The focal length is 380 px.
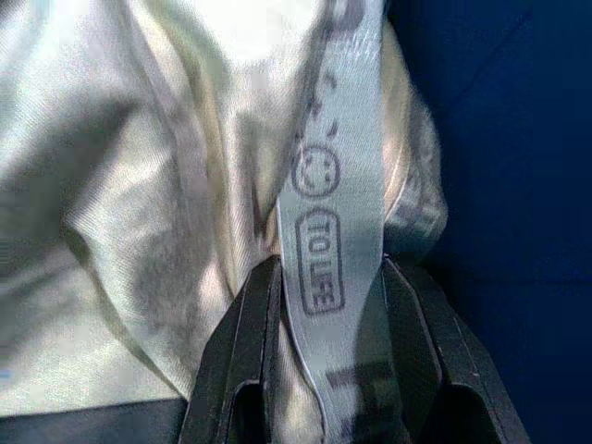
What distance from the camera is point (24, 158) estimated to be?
70 millimetres

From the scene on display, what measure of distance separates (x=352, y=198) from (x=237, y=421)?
60 mm

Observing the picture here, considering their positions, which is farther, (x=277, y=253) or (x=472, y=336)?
(x=277, y=253)

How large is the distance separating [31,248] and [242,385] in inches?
2.16

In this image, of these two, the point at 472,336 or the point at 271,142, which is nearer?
the point at 472,336

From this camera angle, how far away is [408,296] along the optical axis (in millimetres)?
84

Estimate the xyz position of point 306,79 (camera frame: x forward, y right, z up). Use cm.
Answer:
(9.6, 0.2, 3.6)

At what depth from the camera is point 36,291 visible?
0.09 metres

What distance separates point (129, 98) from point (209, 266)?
4.6cm

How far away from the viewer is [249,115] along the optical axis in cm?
9.3

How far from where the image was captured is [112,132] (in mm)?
82

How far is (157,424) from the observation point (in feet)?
0.29

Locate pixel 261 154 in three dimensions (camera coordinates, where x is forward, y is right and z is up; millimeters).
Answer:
(97, -9, 17)

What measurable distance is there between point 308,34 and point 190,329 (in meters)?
0.08

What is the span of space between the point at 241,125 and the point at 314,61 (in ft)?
0.08

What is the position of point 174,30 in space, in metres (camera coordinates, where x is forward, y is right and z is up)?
(0.089, -0.029, 0.045)

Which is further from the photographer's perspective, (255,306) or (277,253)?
(277,253)

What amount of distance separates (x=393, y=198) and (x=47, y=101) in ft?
0.27

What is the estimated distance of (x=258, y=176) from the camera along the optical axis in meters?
0.10

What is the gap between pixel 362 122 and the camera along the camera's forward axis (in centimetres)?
10.3

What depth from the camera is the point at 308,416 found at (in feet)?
0.33
